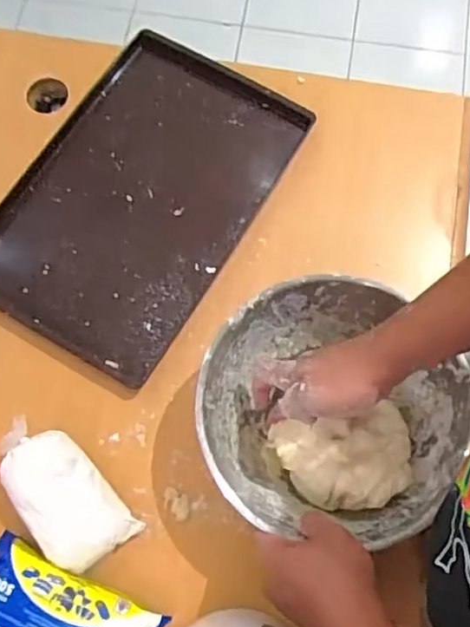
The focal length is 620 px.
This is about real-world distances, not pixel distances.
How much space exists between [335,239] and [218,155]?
0.533 ft

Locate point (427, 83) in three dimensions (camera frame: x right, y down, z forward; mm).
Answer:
(534, -638, 1722)

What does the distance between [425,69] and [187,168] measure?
1.238m

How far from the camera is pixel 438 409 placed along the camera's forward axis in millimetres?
567

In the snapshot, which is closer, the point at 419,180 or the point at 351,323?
the point at 351,323

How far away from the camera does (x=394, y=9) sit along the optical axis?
175.2cm

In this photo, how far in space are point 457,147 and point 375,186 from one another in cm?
10.7

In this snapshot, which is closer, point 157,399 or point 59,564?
point 59,564

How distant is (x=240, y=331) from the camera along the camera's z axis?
0.572 meters

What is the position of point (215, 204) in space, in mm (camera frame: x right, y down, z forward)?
(-21, -120, 684)

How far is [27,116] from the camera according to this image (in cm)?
71.9

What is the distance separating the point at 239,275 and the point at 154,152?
176 mm

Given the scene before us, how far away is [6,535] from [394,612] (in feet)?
1.140

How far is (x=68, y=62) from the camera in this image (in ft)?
2.426

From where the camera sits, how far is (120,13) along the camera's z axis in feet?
5.122

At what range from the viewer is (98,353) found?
629mm

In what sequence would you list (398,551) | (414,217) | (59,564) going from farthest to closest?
1. (414,217)
2. (59,564)
3. (398,551)

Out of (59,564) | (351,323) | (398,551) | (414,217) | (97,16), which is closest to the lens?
(398,551)

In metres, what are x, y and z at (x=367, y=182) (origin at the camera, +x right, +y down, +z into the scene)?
(0.148, -0.146, 0.690)

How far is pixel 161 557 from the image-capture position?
0.574m

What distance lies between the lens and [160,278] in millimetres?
656

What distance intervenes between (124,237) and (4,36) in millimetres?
285

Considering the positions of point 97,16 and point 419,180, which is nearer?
point 419,180
